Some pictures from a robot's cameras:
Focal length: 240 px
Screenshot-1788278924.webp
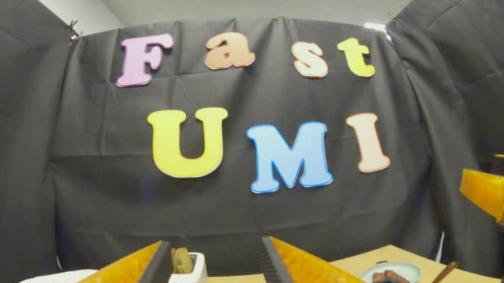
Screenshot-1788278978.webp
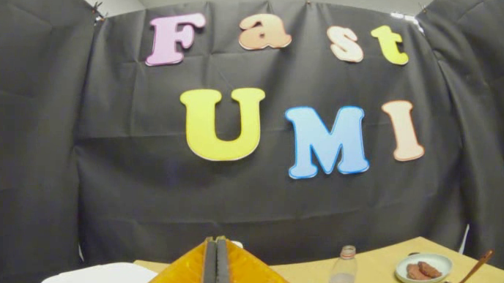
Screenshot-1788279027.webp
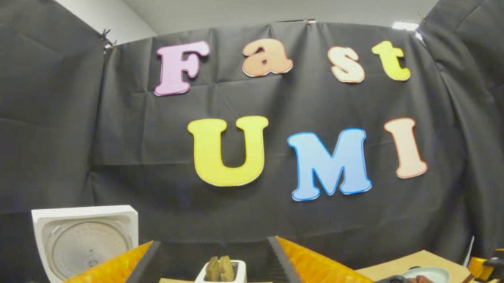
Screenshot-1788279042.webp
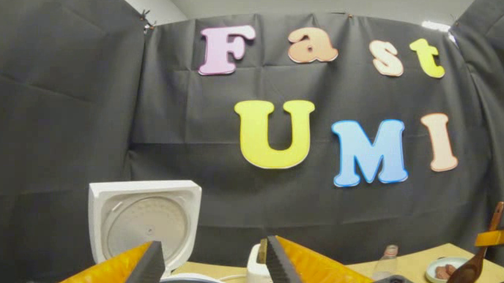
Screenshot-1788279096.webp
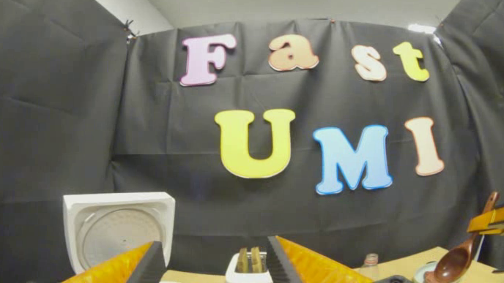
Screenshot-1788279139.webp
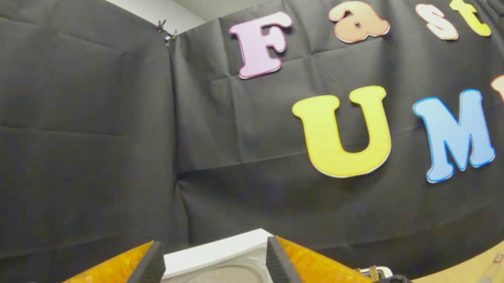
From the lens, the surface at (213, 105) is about 1003 mm away.
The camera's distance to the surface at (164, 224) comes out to 853 mm.
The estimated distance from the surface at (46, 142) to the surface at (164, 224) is 582 mm.
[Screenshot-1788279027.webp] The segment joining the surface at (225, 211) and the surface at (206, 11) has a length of 2737 mm.
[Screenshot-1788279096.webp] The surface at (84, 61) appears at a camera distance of 865 mm.
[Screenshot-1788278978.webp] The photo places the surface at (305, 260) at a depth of 872 mm.
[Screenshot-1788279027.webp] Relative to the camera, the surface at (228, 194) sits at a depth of 952 mm.
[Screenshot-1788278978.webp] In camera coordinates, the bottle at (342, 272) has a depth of 404 mm.
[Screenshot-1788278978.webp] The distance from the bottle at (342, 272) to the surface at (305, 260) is 536 mm.
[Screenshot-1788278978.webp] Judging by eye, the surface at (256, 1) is 1109 mm from the camera.
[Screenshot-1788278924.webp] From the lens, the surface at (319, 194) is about 951 mm away.
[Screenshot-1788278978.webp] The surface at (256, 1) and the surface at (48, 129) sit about 1310 mm from each other.
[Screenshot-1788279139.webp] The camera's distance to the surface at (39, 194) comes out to 438 mm.
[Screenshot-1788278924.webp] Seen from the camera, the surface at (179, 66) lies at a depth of 1070 mm.
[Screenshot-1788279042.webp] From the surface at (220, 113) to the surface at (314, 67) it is 526 mm.
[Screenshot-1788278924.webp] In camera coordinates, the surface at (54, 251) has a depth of 714 mm.
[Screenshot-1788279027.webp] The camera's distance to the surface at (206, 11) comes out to 2496 mm.
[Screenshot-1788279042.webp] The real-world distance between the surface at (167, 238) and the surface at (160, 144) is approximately 682 mm.
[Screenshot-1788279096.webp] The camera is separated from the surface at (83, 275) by 74 mm.
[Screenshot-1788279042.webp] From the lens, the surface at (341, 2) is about 2162 mm away.
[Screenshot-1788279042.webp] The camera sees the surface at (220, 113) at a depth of 1061 mm.
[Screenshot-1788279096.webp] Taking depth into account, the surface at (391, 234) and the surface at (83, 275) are 1144 mm apart.
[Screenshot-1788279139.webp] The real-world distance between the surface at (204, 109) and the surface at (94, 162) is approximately 539 mm.
